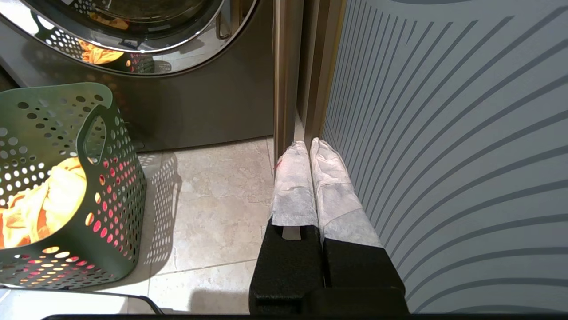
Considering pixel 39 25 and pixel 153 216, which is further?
pixel 153 216

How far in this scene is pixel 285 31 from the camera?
0.238 m

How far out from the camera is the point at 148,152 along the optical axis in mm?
913

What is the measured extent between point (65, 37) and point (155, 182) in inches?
16.49

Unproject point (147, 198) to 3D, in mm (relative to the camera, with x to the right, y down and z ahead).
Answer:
(-390, 104, 816)

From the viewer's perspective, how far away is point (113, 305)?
2.076ft

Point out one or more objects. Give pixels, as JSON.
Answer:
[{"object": "grey line-patterned panel", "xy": [444, 134]}]

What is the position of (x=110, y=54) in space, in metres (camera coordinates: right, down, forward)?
(-0.384, -0.239, 0.628)

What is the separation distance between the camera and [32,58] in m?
0.626

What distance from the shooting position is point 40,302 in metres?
0.640

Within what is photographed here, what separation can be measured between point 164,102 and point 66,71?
21.9 cm

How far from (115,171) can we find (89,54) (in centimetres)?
26.8

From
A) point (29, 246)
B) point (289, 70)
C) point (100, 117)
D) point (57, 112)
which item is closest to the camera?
point (289, 70)

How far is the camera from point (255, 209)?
2.643 ft

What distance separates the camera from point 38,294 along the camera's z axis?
0.650 meters

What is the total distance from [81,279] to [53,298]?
145 mm

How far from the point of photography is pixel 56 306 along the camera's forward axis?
2.081 ft

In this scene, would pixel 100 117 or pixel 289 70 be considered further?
pixel 100 117
